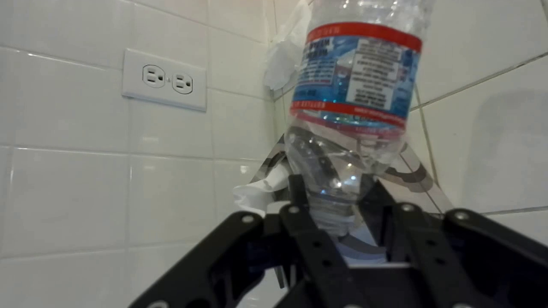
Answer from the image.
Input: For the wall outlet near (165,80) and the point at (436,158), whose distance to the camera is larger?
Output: wall outlet near (165,80)
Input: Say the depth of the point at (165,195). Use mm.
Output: 382
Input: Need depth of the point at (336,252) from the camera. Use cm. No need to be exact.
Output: 9
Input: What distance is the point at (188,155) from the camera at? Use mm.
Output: 415
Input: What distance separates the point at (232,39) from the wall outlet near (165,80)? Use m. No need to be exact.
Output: 0.15
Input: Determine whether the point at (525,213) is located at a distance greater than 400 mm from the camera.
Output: No.
